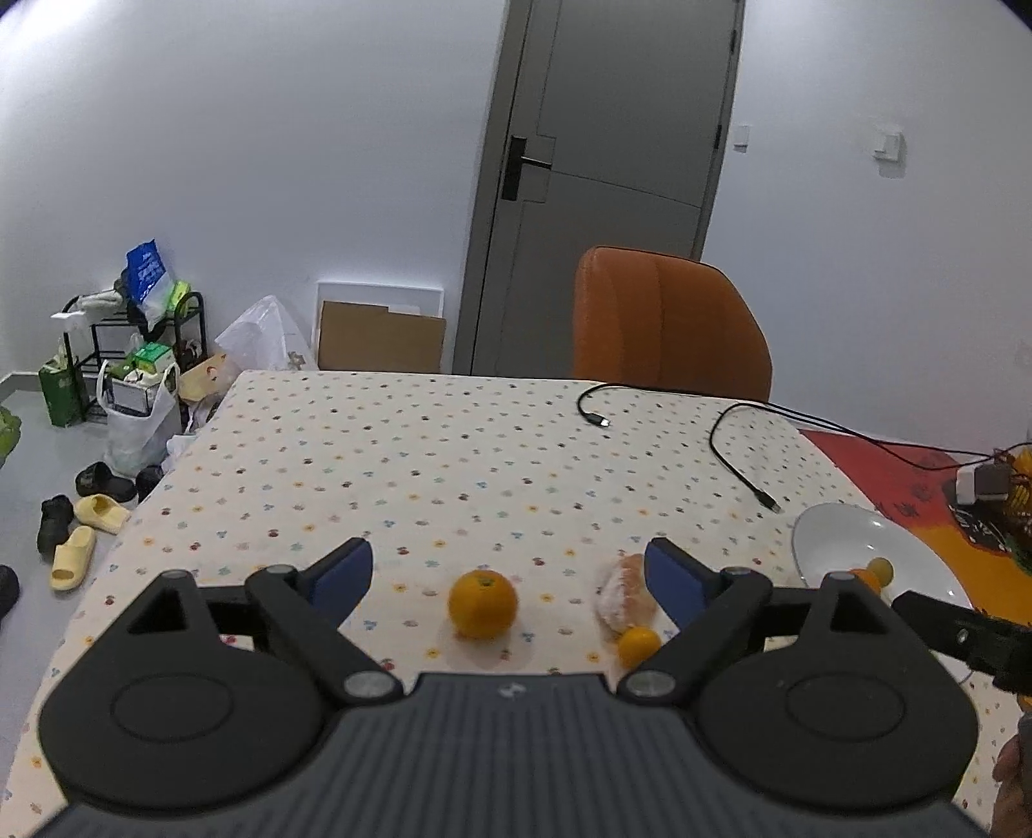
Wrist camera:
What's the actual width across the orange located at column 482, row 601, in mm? 37 millimetres.
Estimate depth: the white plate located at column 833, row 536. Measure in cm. 34.0 centimetres.
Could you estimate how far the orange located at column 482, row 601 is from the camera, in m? 0.239 metres.
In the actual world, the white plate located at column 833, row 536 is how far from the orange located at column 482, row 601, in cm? 31.0 centimetres.
